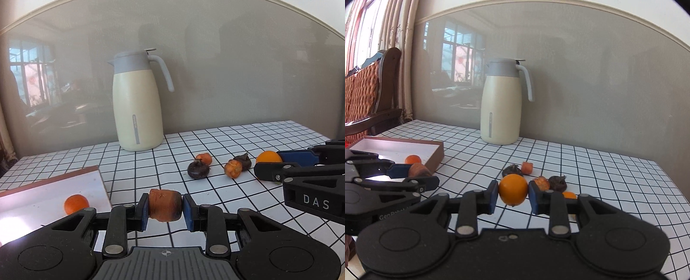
Query: As seen in the photo, which lies farther from the camera: the brown-orange fruit located at x=164, y=208 or pixel x=260, y=141?
(A) pixel x=260, y=141
(B) the brown-orange fruit located at x=164, y=208
Result: A
Query: which of the checked tablecloth located at x=238, y=200 and pixel x=28, y=174 does the camera see from farther away
(A) pixel x=28, y=174
(B) the checked tablecloth located at x=238, y=200
Result: A
Query: Can you measure the checked tablecloth located at x=238, y=200 to pixel x=260, y=141?
(A) 11.1 in
(B) 16.7 in
(C) 25.3 in
(D) 38.3 in
Result: A
Query: Hey, which is nearer the camera, pixel x=95, y=143 or pixel x=80, y=181?
(A) pixel x=95, y=143
(B) pixel x=80, y=181
Result: B
Query: Estimate how far from the lens the tray located at x=47, y=193 is.
(A) 3.6 in
(B) 7.6 in
(C) 5.2 in
(D) 11.1 in
Result: D
Query: What's the as-the-crow-flies distance from the brown-orange fruit located at x=164, y=208 to pixel x=154, y=14?
(A) 23.3 in
(B) 222.6 in
(C) 49.5 in
(D) 105.0 in
Result: A
Query: what depth is pixel x=99, y=204 at
(A) 5.8 in
(B) 11.0 in
(C) 3.0 in
(D) 1.6 in
Result: B
Query: What's the depth of pixel x=154, y=14 in this frame?
(A) 10.0 in
(B) 19.1 in
(C) 5.2 in
(D) 2.7 in
Result: B
